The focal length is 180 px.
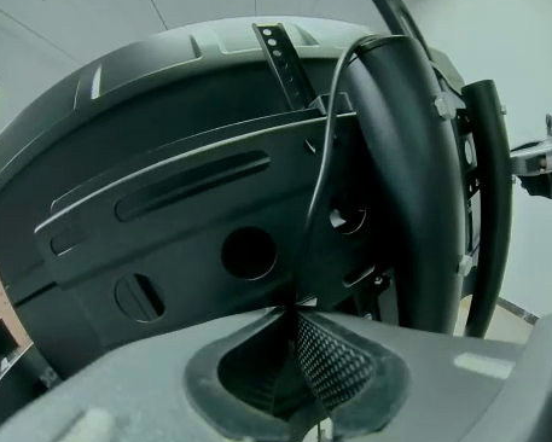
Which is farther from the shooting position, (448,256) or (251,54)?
(251,54)

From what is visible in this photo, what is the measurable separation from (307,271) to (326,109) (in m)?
0.106

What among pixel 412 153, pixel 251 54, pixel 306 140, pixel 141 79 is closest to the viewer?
pixel 412 153

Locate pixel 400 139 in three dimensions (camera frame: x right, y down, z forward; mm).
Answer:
(61, -40, 74)

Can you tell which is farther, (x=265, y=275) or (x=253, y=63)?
(x=253, y=63)

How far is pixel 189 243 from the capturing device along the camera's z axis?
8.6 centimetres

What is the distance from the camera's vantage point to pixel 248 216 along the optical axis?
3.68 inches

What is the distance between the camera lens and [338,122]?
0.100 metres

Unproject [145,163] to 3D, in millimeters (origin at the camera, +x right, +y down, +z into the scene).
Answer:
(-67, -29, 80)

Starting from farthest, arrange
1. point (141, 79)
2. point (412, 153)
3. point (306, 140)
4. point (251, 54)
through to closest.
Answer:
point (251, 54)
point (141, 79)
point (306, 140)
point (412, 153)

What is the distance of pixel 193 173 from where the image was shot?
0.274 ft

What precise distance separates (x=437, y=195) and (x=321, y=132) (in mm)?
73

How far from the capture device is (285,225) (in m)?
0.099

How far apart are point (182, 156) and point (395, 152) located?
0.106 metres

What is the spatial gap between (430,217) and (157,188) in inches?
5.53

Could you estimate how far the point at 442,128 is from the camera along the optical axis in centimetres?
6.4

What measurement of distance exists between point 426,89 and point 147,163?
0.469 ft

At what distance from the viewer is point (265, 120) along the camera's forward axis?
99 mm

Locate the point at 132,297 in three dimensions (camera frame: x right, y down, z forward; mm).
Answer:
(-77, 41, 80)

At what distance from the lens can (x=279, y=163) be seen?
0.310 ft

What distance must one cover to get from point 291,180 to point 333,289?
0.076 meters

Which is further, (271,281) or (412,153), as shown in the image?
(271,281)

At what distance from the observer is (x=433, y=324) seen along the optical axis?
9.7 cm
